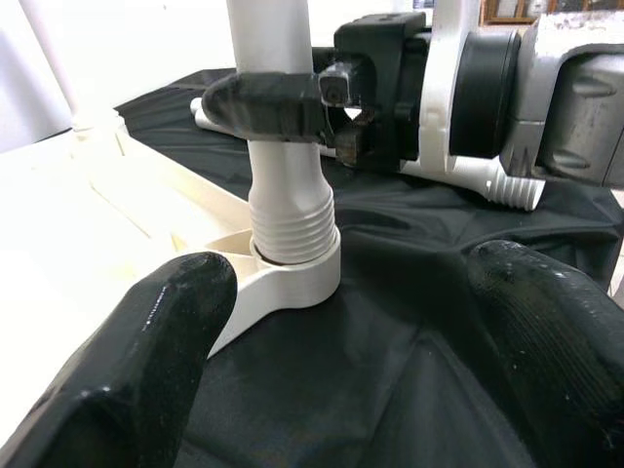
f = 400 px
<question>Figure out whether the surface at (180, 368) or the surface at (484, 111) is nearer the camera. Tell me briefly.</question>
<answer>The surface at (180, 368) is closest.</answer>
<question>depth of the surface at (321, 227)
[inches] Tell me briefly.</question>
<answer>Depth: 8.6 inches.</answer>
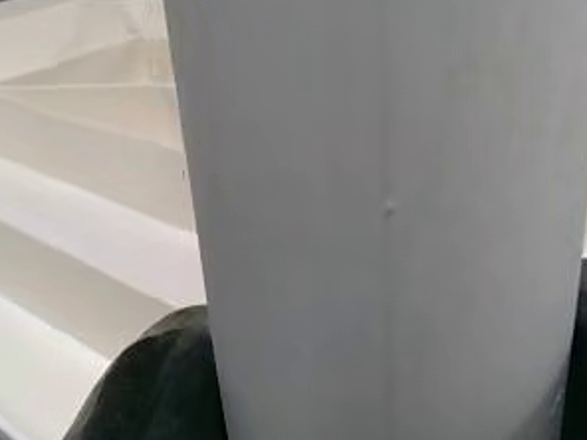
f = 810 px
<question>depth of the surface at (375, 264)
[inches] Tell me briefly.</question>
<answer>Depth: 2.4 inches.</answer>
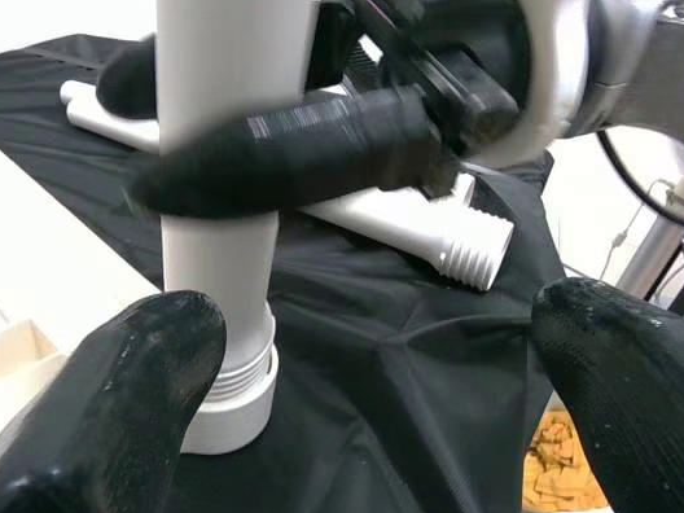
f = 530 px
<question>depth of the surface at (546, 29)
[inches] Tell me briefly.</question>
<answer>Depth: 5.1 inches.</answer>
